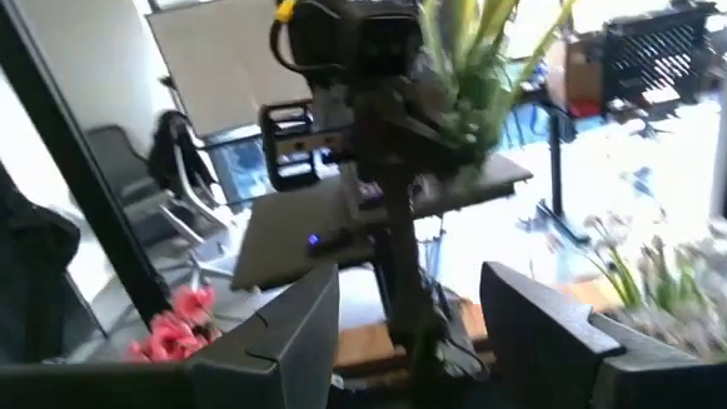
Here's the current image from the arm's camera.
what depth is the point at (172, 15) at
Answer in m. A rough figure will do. about 2.80 m
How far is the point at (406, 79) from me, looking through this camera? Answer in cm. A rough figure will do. about 30 cm
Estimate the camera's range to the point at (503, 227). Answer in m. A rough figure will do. about 2.67 m
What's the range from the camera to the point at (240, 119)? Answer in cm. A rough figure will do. about 308 cm
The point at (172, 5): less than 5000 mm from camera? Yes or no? yes
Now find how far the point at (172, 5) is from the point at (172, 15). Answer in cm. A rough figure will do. about 6 cm
